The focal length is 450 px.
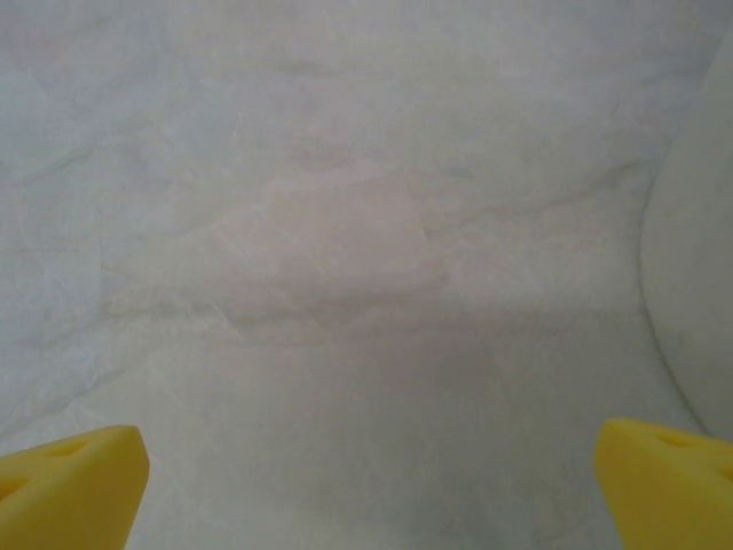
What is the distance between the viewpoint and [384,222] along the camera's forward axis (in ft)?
0.645

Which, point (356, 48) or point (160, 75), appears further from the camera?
point (160, 75)

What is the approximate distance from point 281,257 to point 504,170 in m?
0.106

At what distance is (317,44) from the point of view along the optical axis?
263mm

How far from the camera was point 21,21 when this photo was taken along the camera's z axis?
0.339m

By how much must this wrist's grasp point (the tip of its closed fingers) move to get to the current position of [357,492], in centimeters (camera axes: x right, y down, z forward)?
(-0.3, 3.7, 5.6)

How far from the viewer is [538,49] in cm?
22.9

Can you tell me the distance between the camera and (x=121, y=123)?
262 millimetres

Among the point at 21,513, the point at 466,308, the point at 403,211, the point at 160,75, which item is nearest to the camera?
the point at 21,513

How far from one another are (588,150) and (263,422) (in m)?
0.176

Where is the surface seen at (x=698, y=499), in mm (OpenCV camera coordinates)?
(50, 33, 66)

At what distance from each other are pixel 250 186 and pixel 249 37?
120 millimetres

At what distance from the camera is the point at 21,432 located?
0.594 feet

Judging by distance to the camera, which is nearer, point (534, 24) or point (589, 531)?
point (589, 531)

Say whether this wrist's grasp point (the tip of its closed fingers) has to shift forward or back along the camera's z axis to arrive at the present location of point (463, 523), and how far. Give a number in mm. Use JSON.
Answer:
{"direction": "forward", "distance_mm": 47}

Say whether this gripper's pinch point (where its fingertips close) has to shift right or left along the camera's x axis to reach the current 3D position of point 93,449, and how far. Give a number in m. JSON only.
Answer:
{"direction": "left", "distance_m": 0.049}

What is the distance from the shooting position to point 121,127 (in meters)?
0.260

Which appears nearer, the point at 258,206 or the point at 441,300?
the point at 441,300

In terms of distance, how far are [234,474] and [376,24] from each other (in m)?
0.247

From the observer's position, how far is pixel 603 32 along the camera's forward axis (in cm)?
22.6

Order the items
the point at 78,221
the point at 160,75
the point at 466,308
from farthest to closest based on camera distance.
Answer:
the point at 160,75 → the point at 78,221 → the point at 466,308

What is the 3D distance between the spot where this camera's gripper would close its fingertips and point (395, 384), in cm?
7.2

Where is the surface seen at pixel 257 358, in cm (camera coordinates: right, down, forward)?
(-4.1, 3.2, 17.8)

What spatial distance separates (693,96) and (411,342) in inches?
6.62

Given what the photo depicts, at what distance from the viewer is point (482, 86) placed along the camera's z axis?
0.224 m

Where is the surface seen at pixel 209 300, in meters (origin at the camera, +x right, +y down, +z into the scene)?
(-0.066, 0.010, 0.194)

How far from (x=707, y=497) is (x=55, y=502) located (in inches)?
3.81
